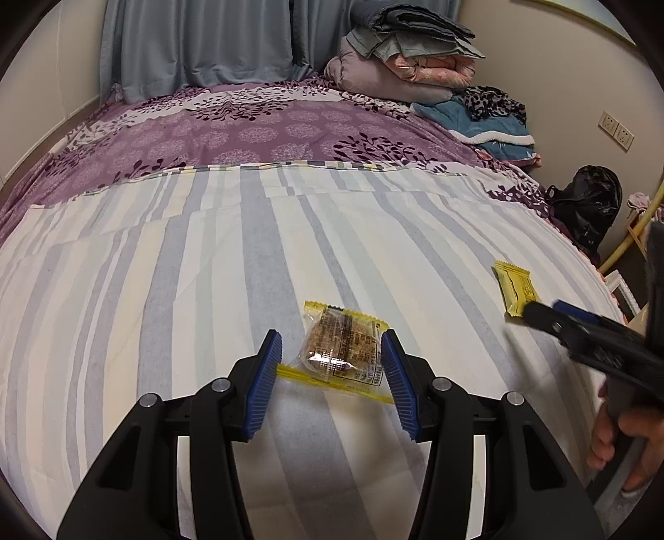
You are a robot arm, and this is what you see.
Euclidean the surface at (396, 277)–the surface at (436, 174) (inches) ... 17.8
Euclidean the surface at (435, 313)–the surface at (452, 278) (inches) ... 2.0
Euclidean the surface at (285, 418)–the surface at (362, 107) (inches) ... 38.3
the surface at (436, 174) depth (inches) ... 21.2
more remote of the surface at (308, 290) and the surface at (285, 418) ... surface at (308, 290)
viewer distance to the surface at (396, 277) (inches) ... 8.2
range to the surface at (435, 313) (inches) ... 7.3
